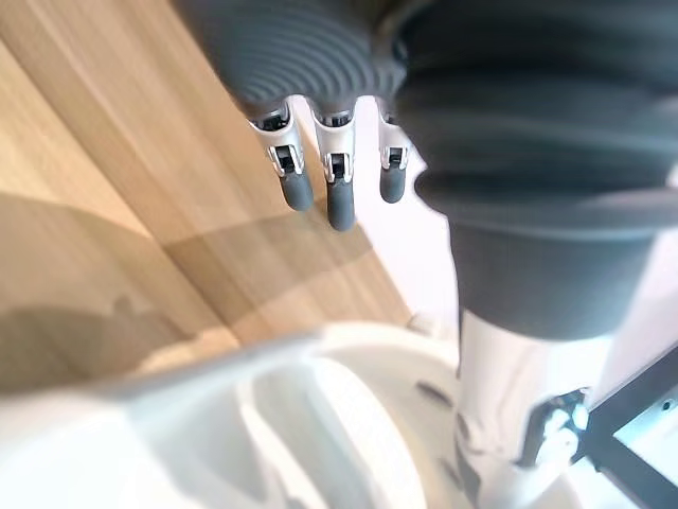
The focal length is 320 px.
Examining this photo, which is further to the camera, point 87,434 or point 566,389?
point 87,434

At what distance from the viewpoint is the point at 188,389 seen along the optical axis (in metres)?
0.124

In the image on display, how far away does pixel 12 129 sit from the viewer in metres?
0.092

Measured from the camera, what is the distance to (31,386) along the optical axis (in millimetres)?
104

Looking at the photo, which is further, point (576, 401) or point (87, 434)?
point (87, 434)

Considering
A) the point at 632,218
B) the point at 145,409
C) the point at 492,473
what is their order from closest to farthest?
the point at 632,218 < the point at 492,473 < the point at 145,409

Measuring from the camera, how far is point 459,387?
0.262 ft

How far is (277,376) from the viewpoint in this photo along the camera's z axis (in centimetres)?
13.8

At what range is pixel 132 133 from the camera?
102 mm

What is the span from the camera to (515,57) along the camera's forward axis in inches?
1.70

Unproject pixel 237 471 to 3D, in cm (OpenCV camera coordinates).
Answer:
(-4.6, 8.6, 13.1)

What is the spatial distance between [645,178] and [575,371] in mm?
37

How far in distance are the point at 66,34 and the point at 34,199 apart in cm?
4.9

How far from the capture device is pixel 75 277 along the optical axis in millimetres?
104

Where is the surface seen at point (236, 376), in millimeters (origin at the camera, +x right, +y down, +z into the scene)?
(-48, 49, 137)

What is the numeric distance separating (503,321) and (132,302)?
0.116 metres

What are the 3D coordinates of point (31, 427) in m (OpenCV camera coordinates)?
(-0.100, 0.052, 0.098)

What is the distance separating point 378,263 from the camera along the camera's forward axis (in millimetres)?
145

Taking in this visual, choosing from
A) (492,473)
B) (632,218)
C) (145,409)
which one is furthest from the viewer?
(145,409)

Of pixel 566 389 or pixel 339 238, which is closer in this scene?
pixel 566 389

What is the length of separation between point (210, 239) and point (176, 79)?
0.053 m

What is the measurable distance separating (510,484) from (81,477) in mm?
136

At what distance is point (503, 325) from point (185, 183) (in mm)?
107
